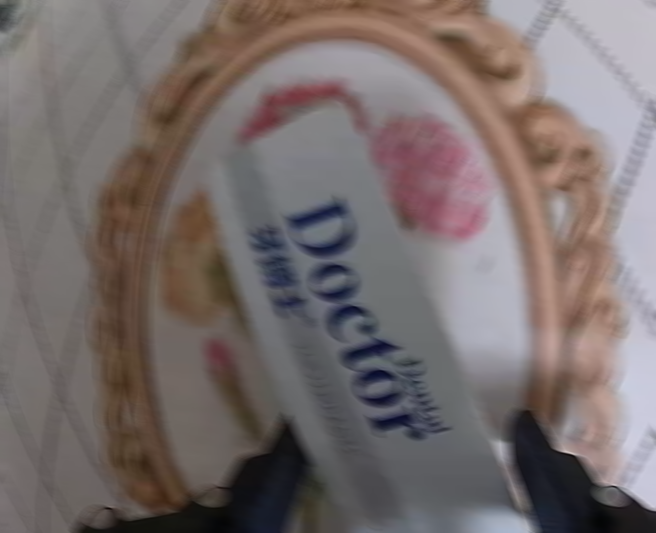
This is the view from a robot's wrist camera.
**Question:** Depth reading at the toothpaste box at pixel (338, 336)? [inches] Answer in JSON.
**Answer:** {"result_in": 3.6}

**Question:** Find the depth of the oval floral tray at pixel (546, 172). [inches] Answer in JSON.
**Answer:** {"result_in": 4.7}

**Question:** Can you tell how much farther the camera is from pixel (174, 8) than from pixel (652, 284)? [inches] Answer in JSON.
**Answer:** {"result_in": 2.8}

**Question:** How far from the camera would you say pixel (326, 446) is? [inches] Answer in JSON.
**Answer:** {"result_in": 3.6}

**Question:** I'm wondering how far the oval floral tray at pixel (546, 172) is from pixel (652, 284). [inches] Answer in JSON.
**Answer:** {"result_in": 2.2}

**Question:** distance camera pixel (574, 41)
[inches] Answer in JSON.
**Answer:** {"result_in": 4.8}

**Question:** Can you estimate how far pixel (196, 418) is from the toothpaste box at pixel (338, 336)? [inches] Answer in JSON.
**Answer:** {"result_in": 3.5}

